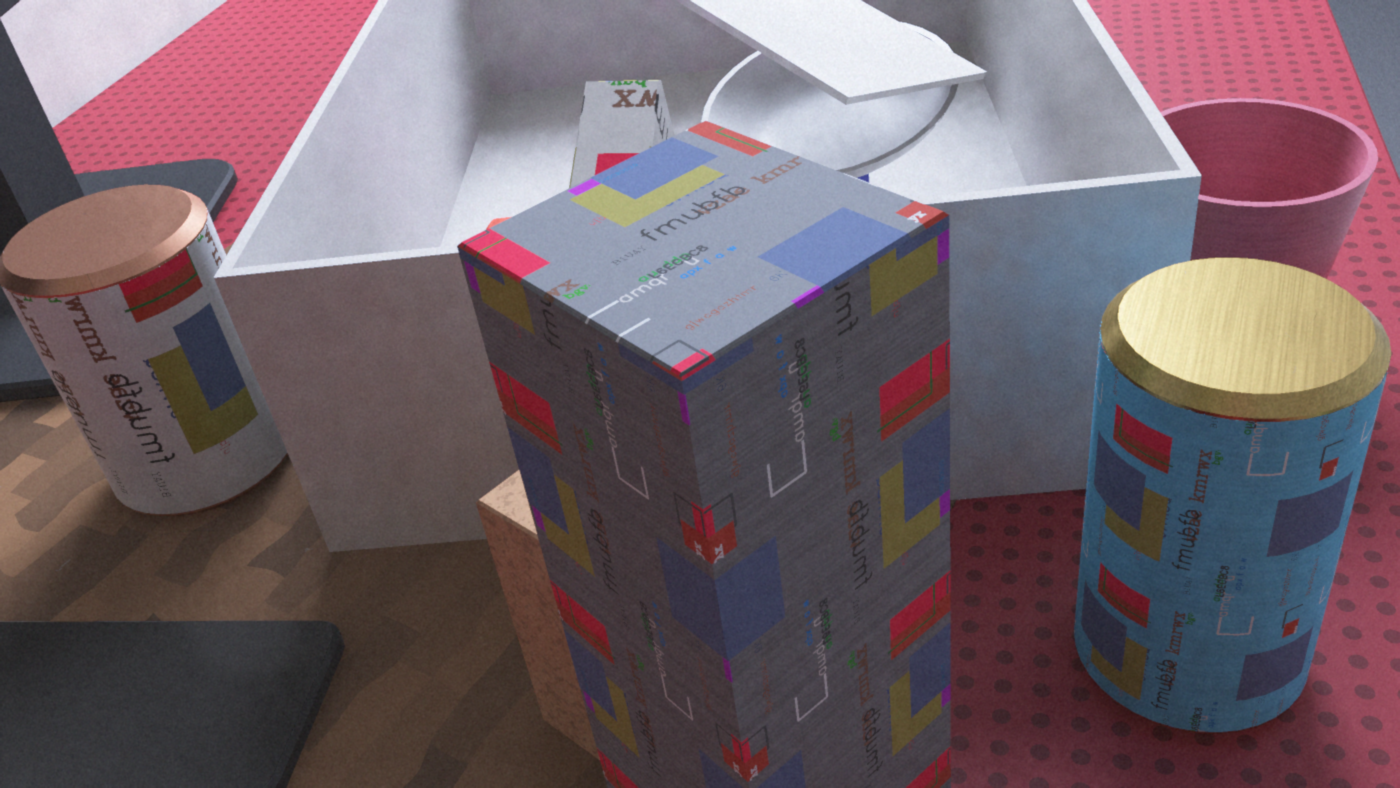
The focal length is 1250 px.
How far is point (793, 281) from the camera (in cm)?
21.1
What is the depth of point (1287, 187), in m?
0.490
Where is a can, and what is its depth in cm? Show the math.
Position in the image: (144, 346)
Endpoints: (83, 197), (212, 508)
Apparent span = sqrt((212 - 83)**2 + (508 - 197)**2) = 337 px
Real span ~ 12.6 cm
Distance from the camera = focal length * real span / apparent span = 1250 * 12.6 / 337 = 46.7 cm
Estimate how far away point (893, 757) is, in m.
0.297
